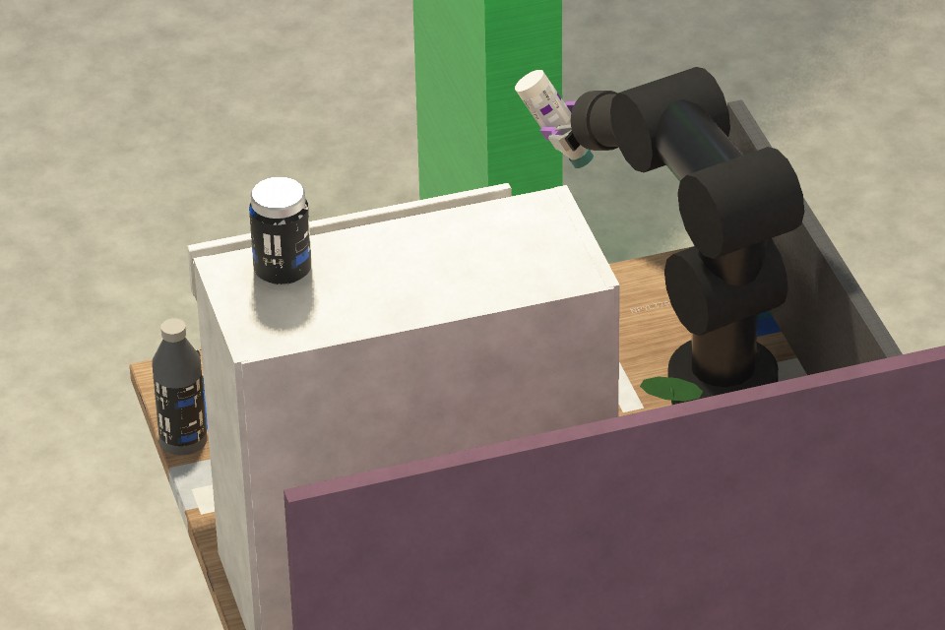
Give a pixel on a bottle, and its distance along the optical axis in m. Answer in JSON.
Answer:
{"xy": [178, 392], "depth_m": 4.541}

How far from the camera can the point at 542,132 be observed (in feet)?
15.977

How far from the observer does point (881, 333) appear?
442.7 centimetres

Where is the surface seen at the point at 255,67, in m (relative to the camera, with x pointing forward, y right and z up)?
(6.593, -0.385, 0.439)

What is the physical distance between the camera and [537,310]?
411.4 centimetres

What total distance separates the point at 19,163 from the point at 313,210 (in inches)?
20.85

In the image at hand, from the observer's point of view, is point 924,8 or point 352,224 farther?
point 924,8

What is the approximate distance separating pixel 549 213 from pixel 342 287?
0.267 m

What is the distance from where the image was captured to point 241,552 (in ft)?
14.015

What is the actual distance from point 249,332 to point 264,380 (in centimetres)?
5.8

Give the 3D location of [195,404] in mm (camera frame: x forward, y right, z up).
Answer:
(4565, -340, -109)

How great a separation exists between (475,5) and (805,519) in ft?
5.711

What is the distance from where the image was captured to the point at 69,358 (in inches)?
235.20

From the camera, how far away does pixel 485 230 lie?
421.2 centimetres

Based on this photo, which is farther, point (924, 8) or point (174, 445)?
point (924, 8)

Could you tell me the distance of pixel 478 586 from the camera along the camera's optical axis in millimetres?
3851

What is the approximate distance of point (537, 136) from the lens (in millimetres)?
5632

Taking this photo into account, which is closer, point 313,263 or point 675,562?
point 675,562
